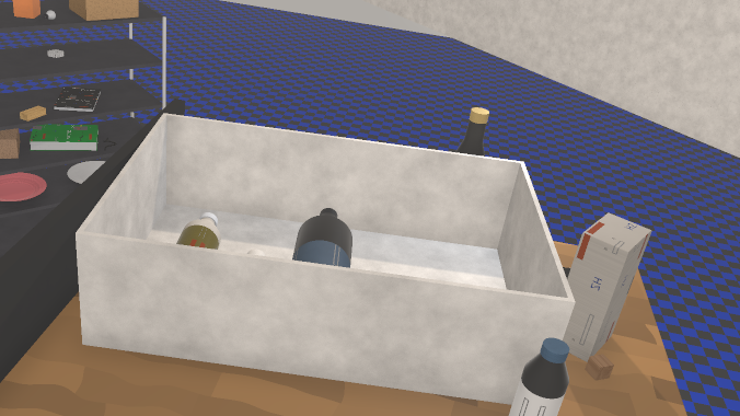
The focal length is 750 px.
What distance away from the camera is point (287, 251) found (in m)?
1.220

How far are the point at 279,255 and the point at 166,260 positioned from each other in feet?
1.091

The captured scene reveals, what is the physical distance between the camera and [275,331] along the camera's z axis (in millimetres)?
934

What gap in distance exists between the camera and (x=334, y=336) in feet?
3.068

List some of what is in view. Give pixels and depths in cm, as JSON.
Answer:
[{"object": "box", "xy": [602, 281], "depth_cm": 102.9}, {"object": "cube", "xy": [599, 367], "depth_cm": 103.9}, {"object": "bottle", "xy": [539, 396], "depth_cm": 87.4}]

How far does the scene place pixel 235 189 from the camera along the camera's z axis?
1.283 meters

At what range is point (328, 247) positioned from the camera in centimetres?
108.1

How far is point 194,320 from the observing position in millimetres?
929

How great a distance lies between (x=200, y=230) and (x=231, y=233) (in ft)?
0.405

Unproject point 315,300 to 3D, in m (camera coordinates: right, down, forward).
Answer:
(-0.066, 0.113, 0.910)

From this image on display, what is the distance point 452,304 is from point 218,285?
285mm

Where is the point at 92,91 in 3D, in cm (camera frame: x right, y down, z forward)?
(-93.2, -39.2, 247.7)

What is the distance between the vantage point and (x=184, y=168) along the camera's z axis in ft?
4.152

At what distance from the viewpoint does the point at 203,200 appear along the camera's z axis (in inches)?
50.97

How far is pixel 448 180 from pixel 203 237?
420 millimetres
